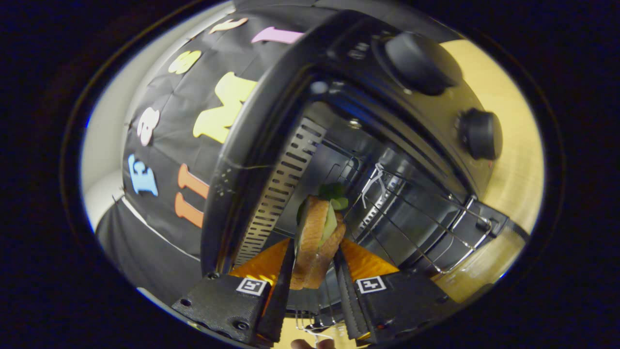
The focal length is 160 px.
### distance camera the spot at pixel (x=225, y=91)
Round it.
By my estimate, the spot at pixel (x=225, y=91) is 49 centimetres from the camera.

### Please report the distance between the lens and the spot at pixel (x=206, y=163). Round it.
The spot at pixel (x=206, y=163) has a depth from the camera of 56 centimetres.

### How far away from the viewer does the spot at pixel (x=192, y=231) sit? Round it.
The distance from the camera to the spot at pixel (x=192, y=231) is 61 centimetres.

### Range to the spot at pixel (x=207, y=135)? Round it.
The photo places the spot at pixel (x=207, y=135) at a depth of 53 centimetres.

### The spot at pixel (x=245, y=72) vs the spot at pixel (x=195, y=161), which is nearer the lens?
When the spot at pixel (x=245, y=72) and the spot at pixel (x=195, y=161) are compared by distance to the camera, the closer is the spot at pixel (x=245, y=72).

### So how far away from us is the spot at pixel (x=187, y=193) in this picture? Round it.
The camera is separated from the spot at pixel (x=187, y=193) by 58 centimetres.

